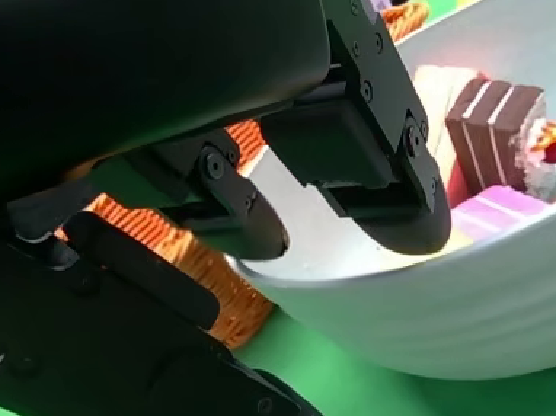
**Question:** Say the depth of the surface at (463,101). Round it.
**Answer:** Close to 23 cm.

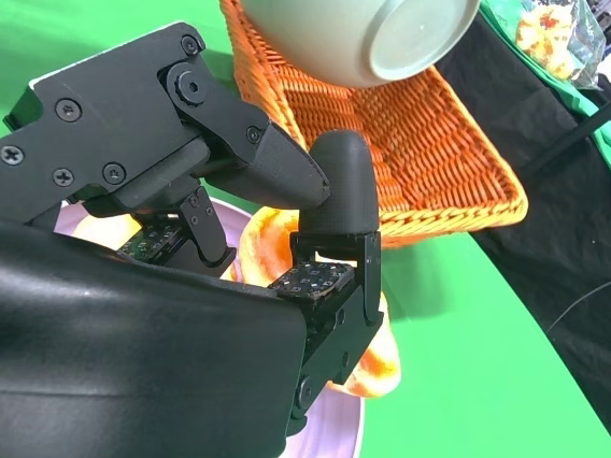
**Question:** Say the depth of the surface at (595,275). Round it.
**Answer:** Close to 70 cm.

